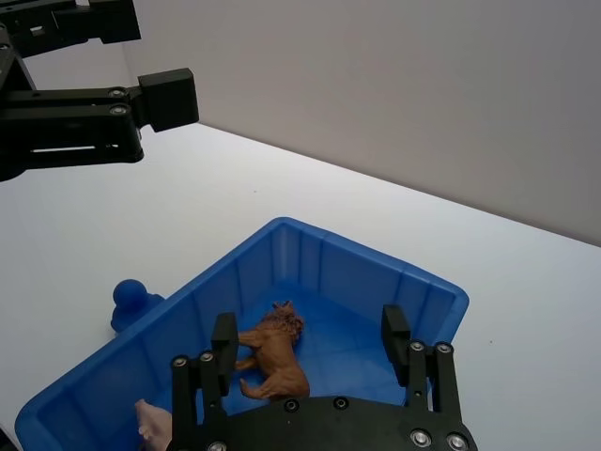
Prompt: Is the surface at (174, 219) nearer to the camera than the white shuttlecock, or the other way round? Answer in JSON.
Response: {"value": null}

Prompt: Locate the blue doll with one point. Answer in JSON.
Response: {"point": [132, 303]}

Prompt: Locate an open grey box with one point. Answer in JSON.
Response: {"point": null}

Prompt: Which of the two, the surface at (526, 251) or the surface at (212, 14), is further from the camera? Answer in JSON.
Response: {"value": "surface at (212, 14)"}

